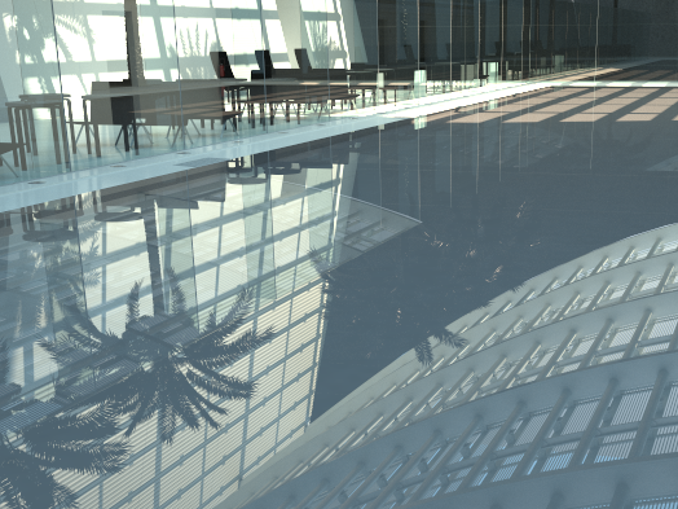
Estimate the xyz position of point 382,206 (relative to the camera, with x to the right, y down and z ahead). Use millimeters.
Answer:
(422, -444, 11085)

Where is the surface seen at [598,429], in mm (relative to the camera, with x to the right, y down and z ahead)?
(1073, 712, 4572)

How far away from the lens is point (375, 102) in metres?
24.2

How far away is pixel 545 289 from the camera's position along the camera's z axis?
23.8 feet

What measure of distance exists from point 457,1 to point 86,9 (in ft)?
55.5

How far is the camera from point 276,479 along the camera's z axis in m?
4.13

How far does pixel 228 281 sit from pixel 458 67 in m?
23.3

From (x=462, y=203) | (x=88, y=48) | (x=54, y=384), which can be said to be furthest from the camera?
(x=88, y=48)

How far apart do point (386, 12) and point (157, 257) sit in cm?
1685

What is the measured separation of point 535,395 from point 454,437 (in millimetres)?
674

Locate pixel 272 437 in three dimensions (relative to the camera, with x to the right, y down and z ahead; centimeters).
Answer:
(-28, 74, 460)

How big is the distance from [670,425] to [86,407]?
8.38ft

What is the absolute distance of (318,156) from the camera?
16.0m

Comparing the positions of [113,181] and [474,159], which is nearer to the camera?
[113,181]

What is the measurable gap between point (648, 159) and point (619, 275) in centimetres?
760

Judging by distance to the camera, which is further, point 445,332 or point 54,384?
point 445,332

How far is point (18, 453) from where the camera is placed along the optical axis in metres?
4.49

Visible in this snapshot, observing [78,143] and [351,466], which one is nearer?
[351,466]

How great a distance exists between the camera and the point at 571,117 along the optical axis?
22.8m

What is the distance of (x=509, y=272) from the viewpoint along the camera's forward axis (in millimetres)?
7826

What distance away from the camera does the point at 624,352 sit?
5.72 meters

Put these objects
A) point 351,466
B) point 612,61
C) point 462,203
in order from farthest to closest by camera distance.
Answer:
point 612,61 → point 462,203 → point 351,466

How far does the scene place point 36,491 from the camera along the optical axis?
409 centimetres
